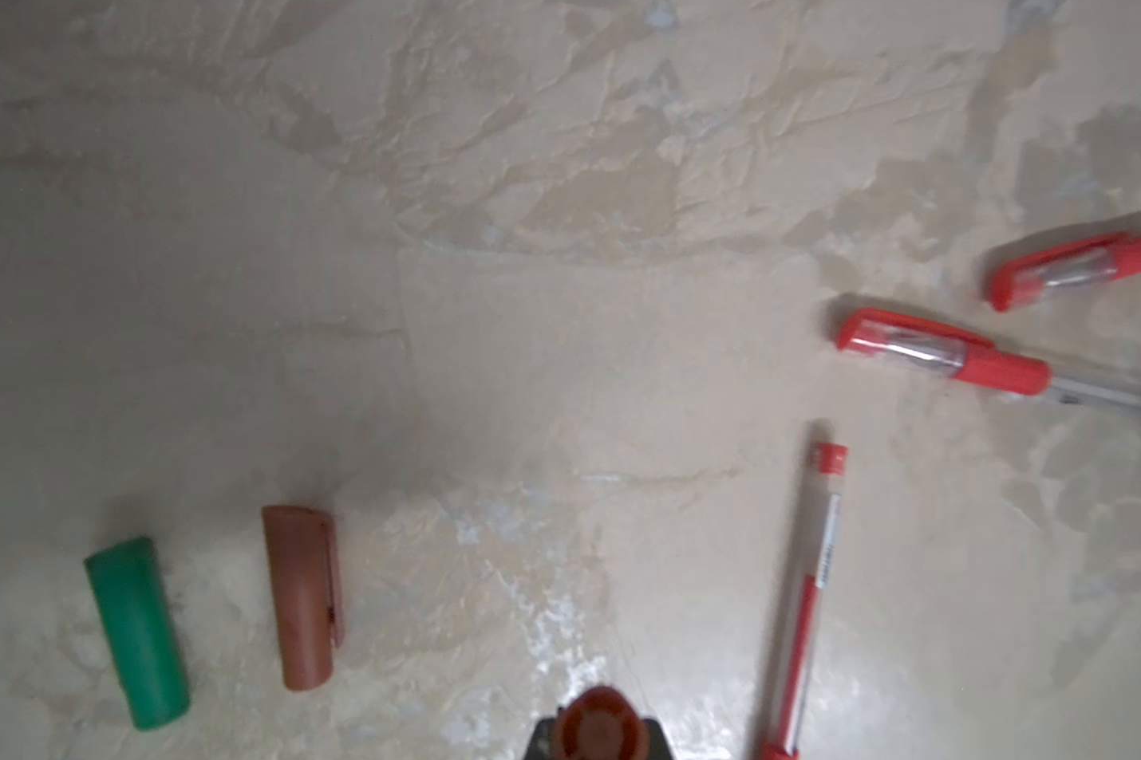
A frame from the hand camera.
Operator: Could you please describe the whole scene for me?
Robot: Several pens and pen caps lie on a pale, mottled beige surface seen from above. A green cap and a brown cap are on the left, while pens with red parts are on the right, some running out of view. At the bottom edge, a dark gripper appears to hold a reddish-brown, round-ended object.
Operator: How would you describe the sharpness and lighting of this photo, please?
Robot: Slightly blurry, with dim, uneven lighting
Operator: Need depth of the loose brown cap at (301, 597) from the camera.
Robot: It's roughly 129 millimetres from the lens.
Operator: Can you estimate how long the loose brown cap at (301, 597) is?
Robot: I'd guess 43 millimetres.
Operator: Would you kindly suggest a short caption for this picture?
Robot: Pens and caps on a mottled beige surface
